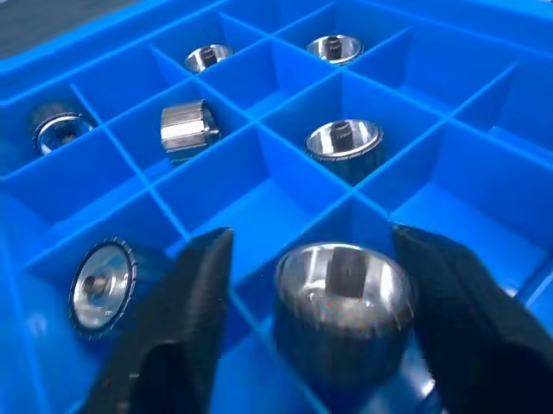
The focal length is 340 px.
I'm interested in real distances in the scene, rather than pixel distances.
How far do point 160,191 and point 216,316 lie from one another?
72mm

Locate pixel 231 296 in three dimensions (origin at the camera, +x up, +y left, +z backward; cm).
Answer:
(-2.5, 1.3, -9.8)

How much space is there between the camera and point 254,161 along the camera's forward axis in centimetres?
15.7

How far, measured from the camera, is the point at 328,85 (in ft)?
0.522

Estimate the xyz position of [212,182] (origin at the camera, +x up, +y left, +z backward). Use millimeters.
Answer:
(12, 28, -149)

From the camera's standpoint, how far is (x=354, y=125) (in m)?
0.145

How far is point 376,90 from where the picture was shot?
14.7 centimetres

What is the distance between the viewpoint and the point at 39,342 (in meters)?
0.094

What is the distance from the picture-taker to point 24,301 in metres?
0.103

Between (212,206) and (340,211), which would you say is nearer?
(340,211)

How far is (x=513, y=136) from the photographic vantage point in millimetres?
155

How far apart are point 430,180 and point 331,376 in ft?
0.343

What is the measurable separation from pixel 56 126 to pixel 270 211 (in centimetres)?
12.1

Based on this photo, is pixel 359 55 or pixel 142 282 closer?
pixel 142 282

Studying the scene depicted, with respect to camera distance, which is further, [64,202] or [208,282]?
[64,202]

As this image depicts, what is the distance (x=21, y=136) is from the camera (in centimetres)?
17.9

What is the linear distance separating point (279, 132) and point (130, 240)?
80 millimetres

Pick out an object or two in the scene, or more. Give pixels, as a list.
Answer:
- roller (343, 313)
